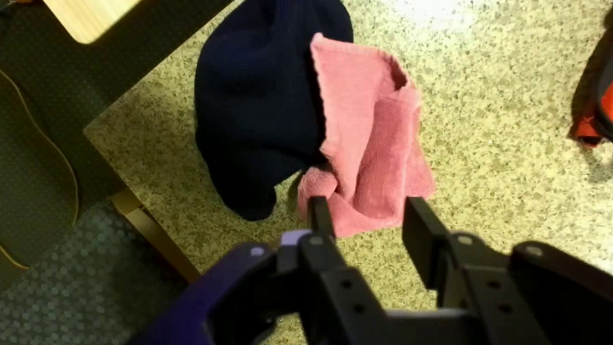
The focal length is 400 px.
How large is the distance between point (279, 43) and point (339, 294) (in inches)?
10.41

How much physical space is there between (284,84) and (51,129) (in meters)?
1.35

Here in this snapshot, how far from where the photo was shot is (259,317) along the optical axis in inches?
4.60

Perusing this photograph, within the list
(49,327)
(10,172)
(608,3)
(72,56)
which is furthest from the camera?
(10,172)

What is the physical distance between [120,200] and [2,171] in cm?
105.8

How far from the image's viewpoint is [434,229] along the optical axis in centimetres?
14.2

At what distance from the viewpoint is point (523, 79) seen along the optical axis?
1.295 feet

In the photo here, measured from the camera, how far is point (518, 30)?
1.266 ft

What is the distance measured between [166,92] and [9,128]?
1.31 meters

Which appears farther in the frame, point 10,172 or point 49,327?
point 10,172

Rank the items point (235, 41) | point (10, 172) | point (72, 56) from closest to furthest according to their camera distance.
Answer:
point (235, 41), point (72, 56), point (10, 172)

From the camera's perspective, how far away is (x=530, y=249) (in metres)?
0.12

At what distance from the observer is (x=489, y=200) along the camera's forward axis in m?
0.42

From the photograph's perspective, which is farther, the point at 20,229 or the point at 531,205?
the point at 20,229

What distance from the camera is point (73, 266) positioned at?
678mm

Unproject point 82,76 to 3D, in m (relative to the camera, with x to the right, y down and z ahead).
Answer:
(-0.748, -0.321, 1.331)

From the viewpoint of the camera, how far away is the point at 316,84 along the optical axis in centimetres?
33.9

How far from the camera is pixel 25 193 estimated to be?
1.42 meters

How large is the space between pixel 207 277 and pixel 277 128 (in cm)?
24.6

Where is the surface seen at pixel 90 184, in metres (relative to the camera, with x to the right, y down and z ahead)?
(-0.767, 0.042, 1.407)

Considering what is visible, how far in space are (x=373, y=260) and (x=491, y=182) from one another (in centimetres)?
14.6

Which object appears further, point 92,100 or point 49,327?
point 92,100

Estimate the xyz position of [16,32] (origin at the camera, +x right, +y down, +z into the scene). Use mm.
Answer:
(-956, -461, 1315)
